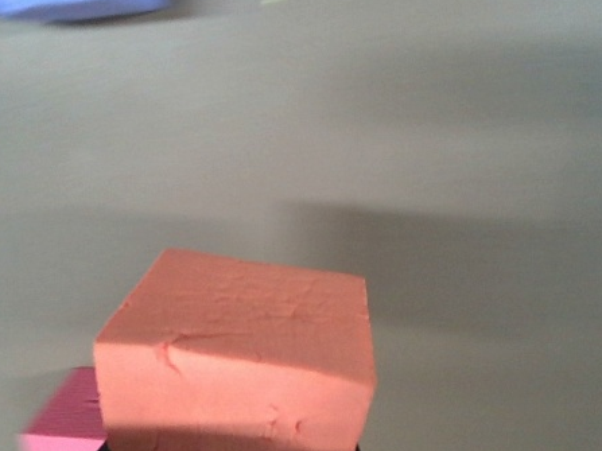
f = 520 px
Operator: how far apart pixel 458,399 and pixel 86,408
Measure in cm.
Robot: 19.9 centimeters.
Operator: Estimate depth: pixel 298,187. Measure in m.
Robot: 0.253 meters.
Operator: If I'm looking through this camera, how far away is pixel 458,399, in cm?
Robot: 28.4 centimeters.
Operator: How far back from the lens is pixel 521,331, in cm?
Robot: 27.0 centimeters.
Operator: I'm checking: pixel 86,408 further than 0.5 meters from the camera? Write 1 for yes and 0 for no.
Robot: 0
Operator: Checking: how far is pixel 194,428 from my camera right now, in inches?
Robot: 4.4 inches.
